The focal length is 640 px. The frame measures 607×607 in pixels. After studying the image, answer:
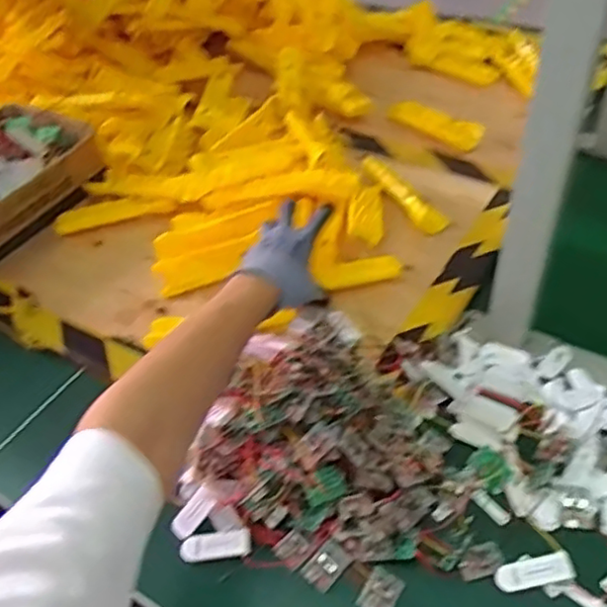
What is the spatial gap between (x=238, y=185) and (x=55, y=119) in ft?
0.982

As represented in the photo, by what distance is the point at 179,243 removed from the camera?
77.4 centimetres

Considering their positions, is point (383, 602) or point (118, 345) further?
point (118, 345)

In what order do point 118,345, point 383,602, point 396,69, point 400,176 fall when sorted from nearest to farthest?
point 383,602 → point 118,345 → point 400,176 → point 396,69

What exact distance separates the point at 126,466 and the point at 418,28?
3.254ft

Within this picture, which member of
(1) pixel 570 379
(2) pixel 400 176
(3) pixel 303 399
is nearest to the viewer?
(3) pixel 303 399

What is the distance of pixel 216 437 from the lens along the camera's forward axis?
56.4 centimetres

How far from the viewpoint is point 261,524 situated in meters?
0.553

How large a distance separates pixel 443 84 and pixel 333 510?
82.0 cm

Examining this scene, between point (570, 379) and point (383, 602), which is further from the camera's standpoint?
point (570, 379)

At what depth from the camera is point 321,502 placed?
0.541 meters

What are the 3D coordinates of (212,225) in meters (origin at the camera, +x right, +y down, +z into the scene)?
(-0.115, -0.097, 0.802)

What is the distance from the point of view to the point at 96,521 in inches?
13.13

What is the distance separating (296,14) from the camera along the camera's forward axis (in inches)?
42.67

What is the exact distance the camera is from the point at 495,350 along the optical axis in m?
0.677

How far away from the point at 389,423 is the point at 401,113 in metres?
0.604

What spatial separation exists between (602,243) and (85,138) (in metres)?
0.797

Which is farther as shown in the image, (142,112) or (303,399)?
(142,112)

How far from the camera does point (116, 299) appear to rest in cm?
77.3

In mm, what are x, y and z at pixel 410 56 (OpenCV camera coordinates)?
(191, -440, 1140)

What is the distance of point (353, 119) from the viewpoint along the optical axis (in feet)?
3.330

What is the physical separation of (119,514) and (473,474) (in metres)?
0.340

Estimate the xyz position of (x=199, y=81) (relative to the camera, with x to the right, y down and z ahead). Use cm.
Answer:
(-17.7, -37.7, 108.5)
